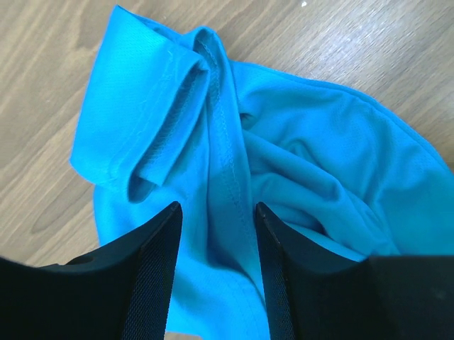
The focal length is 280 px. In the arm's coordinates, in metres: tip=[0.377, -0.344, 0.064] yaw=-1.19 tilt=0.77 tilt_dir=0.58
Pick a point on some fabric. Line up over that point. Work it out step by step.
Fabric: pixel (199, 129)
Where the gripper would land: (222, 202)
Error right in the picture: about -0.013 m
Error up in the picture: about 0.043 m
Picture right, in the arm's axes = (cos(yaw), sin(yaw)) = (cos(-1.19), sin(-1.19)) = (0.372, -0.928)
Picture up, in the arm's axes = (-sin(yaw), cos(yaw)) = (0.928, 0.372)
Move = error right * picture right + error up * picture up = -0.013 * (0.372, -0.928) + 0.043 * (0.928, 0.372) = (0.035, 0.028) m
New position = tip + move = (0.377, -0.344) + (0.035, 0.028) = (0.412, -0.316) m
Length of the move = sqrt(0.035^2 + 0.028^2) = 0.045 m
Lined up before the move (within 0.02 m)? 0.045 >= 0.02, so no
